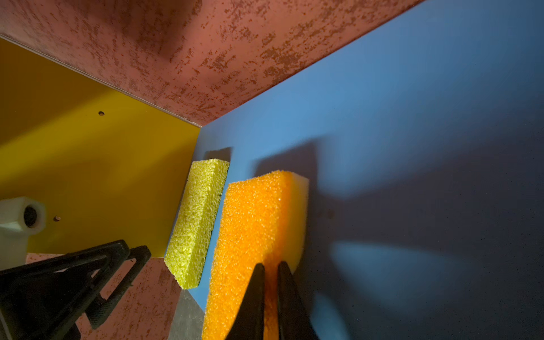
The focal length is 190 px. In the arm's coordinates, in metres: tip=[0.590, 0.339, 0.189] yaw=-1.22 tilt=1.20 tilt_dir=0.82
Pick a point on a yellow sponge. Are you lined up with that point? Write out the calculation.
Yellow sponge: at (200, 218)
Spot straight below the gripper: (299, 276)
Error right in the image ≈ -0.107 m
Error up in the image ≈ 0.049 m
Image right, in the arm's axes = (cos(yaw), sin(yaw)) = (cos(-1.22), sin(-1.22)) = (0.344, -0.939)
Image up, in the arm's axes = (-sin(yaw), cos(yaw)) = (0.939, 0.344)
Move = error right × image right + error up × image up = -0.107 × (0.344, -0.939) + 0.049 × (0.939, 0.344) = (0.009, 0.117) m
New position = tip + move = (0.590, 0.339) + (0.009, 0.117) = (0.599, 0.456) m
Distance to move = √(0.009² + 0.117²) = 0.117 m
Lined up (within 0.02 m)? 0.117 ≥ 0.02, so no
